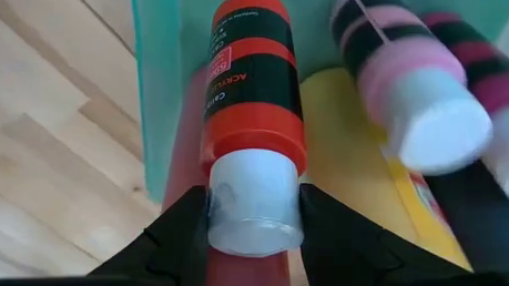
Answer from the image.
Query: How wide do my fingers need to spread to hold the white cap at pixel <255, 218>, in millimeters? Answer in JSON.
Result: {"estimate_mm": 23}
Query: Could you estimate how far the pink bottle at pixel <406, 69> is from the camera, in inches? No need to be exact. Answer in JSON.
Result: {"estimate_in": 5}
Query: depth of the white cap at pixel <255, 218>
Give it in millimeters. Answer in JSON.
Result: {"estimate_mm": 87}
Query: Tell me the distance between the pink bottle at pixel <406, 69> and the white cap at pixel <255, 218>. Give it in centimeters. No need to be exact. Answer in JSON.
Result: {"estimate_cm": 8}
